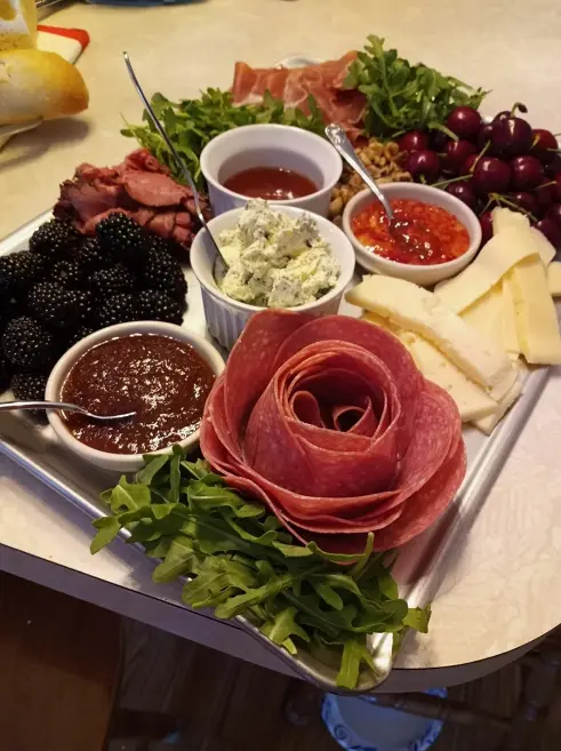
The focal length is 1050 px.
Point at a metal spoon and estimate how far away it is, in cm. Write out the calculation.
Location: (175, 153)
Endpoints: (125, 53), (227, 265)
Size in the image = √((227 − 125)² + (265 − 53)²) = 235 px
Actual size ≈ 14.3 cm
Depth = focal length × actual size / size in the image = 1050 × 14.3 / 235 = 63.9 cm
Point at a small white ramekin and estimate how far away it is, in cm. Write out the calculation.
Location: (104, 337)
Endpoints: (61, 442), (184, 328)
Size in the image = √((184 − 61)² + (442 − 328)²) = 168 px
Actual size ≈ 8.5 cm
Depth = focal length × actual size / size in the image = 1050 × 8.5 / 168 = 53.1 cm
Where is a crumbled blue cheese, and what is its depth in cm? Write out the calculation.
Location: (275, 258)
Endpoints: (218, 241), (337, 278)
Size in the image = √((337 − 218)² + (278 − 241)²) = 125 px
Actual size ≈ 6.6 cm
Depth = focal length × actual size / size in the image = 1050 × 6.6 / 125 = 55.4 cm
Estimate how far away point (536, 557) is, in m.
0.512
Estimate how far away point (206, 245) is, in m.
0.579
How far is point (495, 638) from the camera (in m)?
0.481
